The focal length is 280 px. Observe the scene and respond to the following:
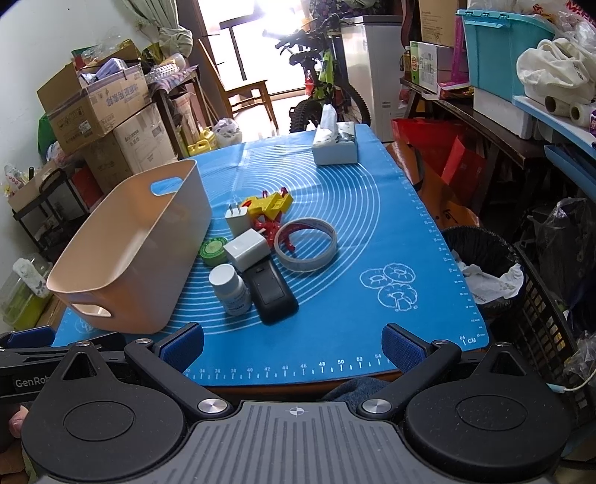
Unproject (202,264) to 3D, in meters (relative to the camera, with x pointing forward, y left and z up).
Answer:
(0.422, 0.149, -0.005)

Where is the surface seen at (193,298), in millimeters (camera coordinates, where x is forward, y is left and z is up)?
(374, 146, -52)

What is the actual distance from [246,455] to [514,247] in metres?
0.73

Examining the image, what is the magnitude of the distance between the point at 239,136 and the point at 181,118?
0.54 meters

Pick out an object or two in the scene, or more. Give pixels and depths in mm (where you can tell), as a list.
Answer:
- tape roll [306, 244]: 407 mm
- black mouse [272, 294]: 327 mm
- green round tin [214, 251]: 408 mm
- white pill bottle [228, 285]: 304 mm
- empty beige bin [123, 257]
- white bag [484, 272]

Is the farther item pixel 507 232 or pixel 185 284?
pixel 507 232

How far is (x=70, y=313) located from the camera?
40.3cm

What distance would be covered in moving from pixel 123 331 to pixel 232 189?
363mm

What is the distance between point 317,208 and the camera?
0.46 metres

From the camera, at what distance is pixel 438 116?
1112mm

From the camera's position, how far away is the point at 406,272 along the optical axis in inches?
13.24

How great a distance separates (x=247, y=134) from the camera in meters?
2.14

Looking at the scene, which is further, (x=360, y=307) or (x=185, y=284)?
(x=185, y=284)

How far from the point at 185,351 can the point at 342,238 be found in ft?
1.06

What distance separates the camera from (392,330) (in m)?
0.12

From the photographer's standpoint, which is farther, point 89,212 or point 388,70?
point 388,70

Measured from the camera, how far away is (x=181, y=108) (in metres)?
1.49

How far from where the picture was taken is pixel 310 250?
1.304ft
